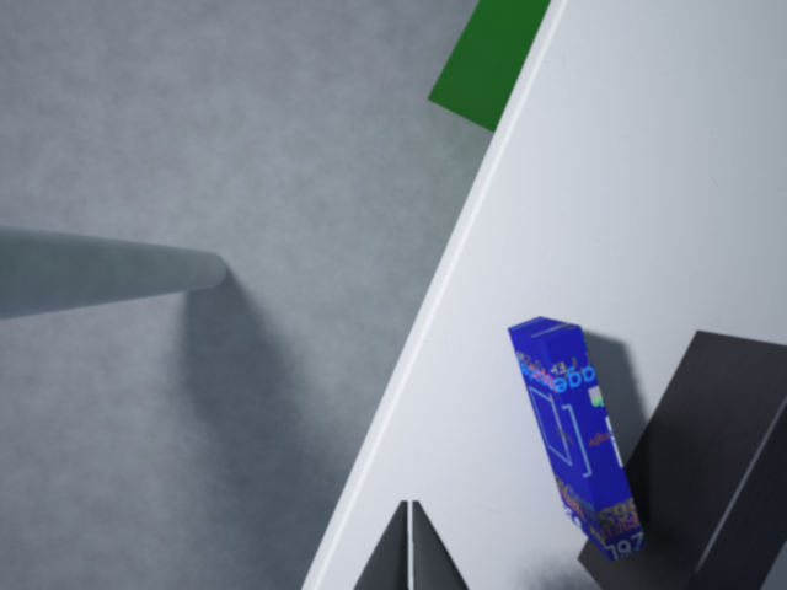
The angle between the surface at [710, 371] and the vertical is 0 deg.
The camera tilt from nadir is 8 deg.
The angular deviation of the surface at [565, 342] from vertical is 89 deg.
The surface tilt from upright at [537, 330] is 0 deg.
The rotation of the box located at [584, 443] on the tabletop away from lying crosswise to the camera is 71 deg.
